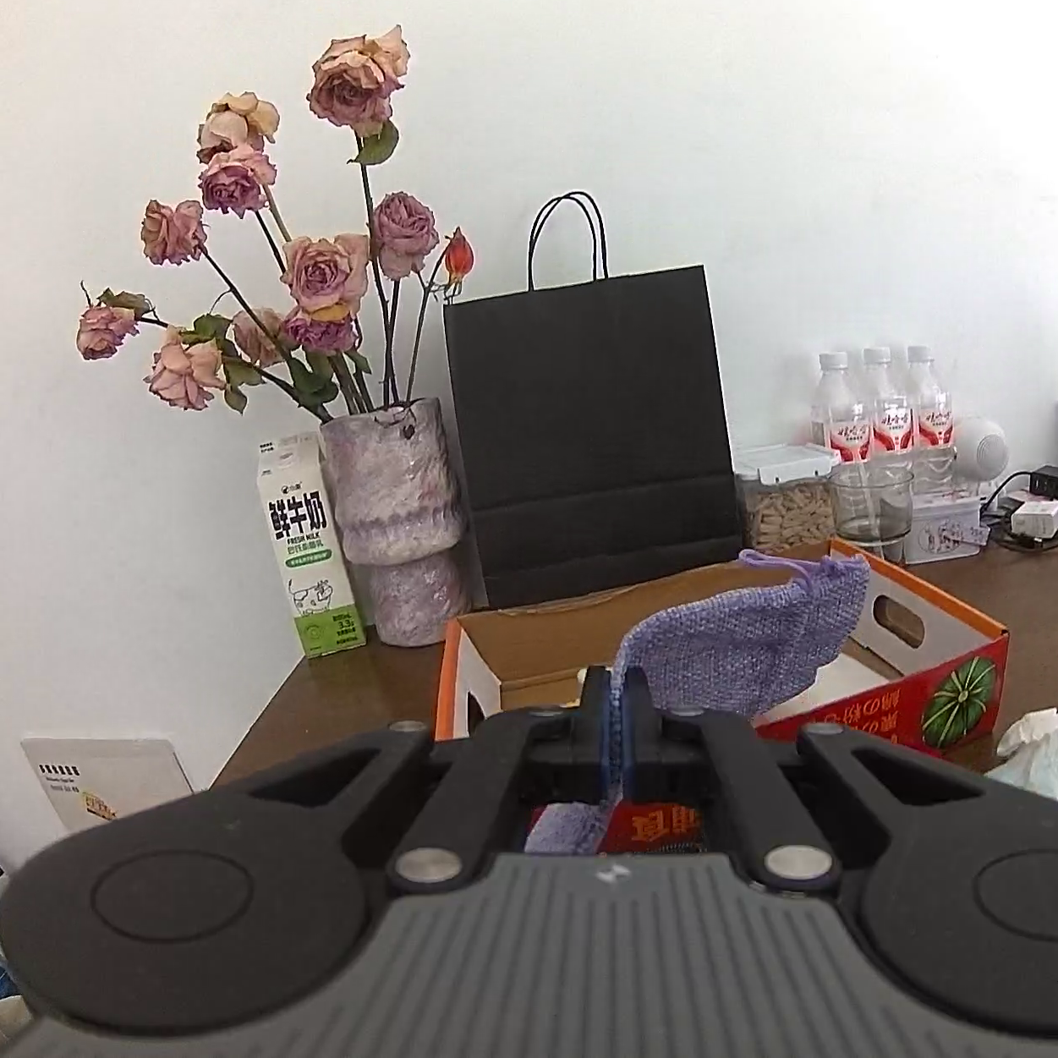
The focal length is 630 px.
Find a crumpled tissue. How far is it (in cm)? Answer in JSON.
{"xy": [1044, 746], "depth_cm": 23.6}
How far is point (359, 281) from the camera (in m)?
0.461
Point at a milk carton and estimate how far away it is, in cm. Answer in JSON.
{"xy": [309, 551], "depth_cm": 59.6}
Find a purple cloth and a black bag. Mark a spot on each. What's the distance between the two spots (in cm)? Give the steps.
Purple cloth: at (740, 644), depth ≈ 15.9 cm
Black bag: at (596, 433), depth ≈ 58.6 cm
Gap across the image ≈ 12.7 cm
Depth gap = 58.6 - 15.9 = 42.7 cm
Distance = √(gap across the image² + depth gap²) = √(12.7² + 42.7²) = 44.5 cm
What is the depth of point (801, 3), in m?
0.584
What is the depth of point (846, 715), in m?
0.296
